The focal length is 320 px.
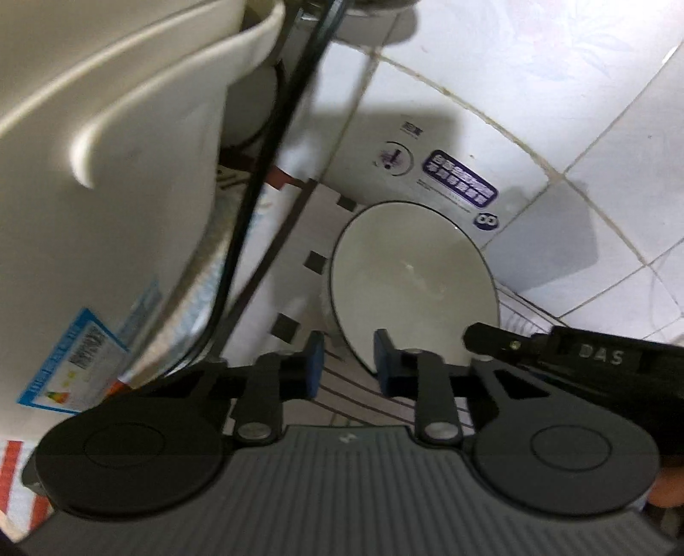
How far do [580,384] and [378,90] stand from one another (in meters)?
0.202

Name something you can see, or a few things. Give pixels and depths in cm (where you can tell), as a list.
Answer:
- energy label (72,367)
- black cable (256,170)
- large white appliance (107,170): 5.7 cm
- blue sticker (457,180): 22.4 cm
- white bowl (410,282): 19.7 cm

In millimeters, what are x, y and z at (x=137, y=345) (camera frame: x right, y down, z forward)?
(-105, 40, 133)

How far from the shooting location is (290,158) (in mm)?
252

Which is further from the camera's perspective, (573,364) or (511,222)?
(511,222)

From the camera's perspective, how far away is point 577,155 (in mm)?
169

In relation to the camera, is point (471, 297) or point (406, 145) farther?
point (406, 145)

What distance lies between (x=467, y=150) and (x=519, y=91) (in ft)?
0.194

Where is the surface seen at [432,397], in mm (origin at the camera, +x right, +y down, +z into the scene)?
(22, 33, 73)

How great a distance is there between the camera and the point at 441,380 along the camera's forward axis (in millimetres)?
82

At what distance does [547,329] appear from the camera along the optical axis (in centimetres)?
27.8

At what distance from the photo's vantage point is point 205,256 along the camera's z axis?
19.7cm

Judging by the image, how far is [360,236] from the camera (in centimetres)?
18.1

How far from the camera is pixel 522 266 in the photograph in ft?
0.876

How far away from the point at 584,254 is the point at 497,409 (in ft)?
0.807

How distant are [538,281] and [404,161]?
0.178m

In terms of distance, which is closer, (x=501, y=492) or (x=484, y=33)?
(x=501, y=492)

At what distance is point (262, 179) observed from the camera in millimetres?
97
